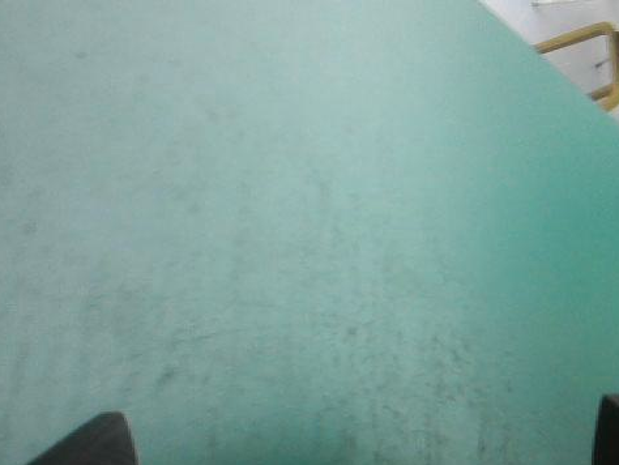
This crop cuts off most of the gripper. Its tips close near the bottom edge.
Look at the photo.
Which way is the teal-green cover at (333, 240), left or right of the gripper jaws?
left
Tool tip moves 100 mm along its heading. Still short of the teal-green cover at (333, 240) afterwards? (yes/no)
yes
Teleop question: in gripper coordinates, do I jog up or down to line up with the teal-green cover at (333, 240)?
down
